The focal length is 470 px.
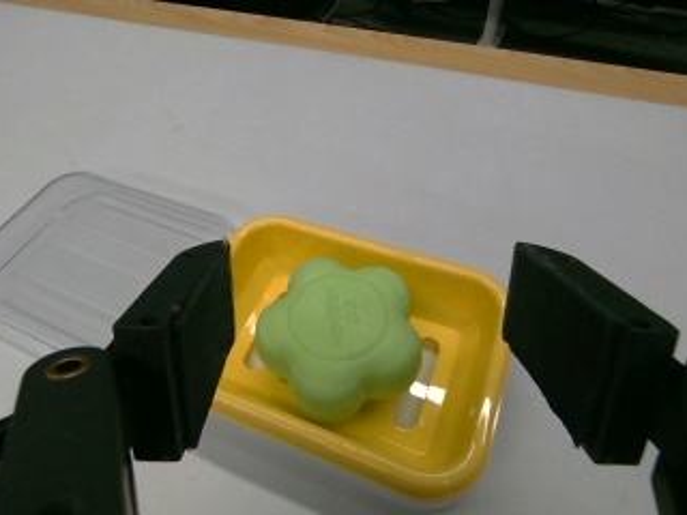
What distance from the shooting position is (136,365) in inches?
2.64

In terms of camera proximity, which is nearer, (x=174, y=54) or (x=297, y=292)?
(x=297, y=292)

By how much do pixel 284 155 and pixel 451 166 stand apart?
0.351ft

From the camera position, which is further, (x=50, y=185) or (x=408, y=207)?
(x=50, y=185)

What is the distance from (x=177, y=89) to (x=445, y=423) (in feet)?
1.02

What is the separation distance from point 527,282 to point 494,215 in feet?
0.60

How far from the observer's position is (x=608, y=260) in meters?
0.24

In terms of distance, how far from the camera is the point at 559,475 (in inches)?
7.26

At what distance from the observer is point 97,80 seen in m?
0.37

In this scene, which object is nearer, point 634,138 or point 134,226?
point 134,226

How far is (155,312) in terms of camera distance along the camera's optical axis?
70 millimetres

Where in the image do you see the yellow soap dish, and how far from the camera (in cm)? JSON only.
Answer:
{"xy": [475, 312], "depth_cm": 20.3}

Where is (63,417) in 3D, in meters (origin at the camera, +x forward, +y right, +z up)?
(0.055, -0.034, -0.019)

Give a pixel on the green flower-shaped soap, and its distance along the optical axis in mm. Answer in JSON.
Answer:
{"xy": [338, 340], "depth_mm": 172}

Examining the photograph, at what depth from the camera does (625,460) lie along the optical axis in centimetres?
7.3

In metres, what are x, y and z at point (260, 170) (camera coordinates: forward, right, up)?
(0.296, -0.053, 0.055)

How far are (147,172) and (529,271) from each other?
27.1 cm

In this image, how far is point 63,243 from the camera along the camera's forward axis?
266 millimetres

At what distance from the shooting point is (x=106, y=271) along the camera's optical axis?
253 millimetres
